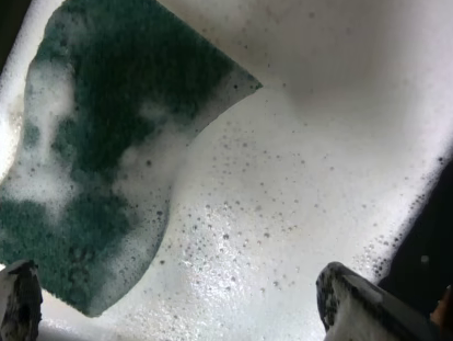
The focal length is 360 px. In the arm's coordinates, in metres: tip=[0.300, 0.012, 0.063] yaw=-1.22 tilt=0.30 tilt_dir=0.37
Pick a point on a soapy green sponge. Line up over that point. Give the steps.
Soapy green sponge: at (101, 145)
Going straight down, the gripper lands at: (178, 204)
Offset right in the picture ≈ -0.030 m
Offset up in the picture ≈ 0.030 m
Picture right, in the arm's axes = (cos(yaw), sin(yaw)) = (cos(-1.22), sin(-1.22)) = (0.344, -0.939)
Picture up, in the arm's axes = (-sin(yaw), cos(yaw)) = (0.939, 0.344)
Move = offset right × picture right + offset up × picture up = -0.030 × (0.344, -0.939) + 0.030 × (0.939, 0.344) = (0.018, 0.038) m
New position = tip + move = (0.300, 0.012) + (0.018, 0.038) = (0.318, 0.050) m
Length of the move = √(0.018² + 0.038²) = 0.042 m
Lined up already (within 0.02 m)? 0.042 ≥ 0.02, so no
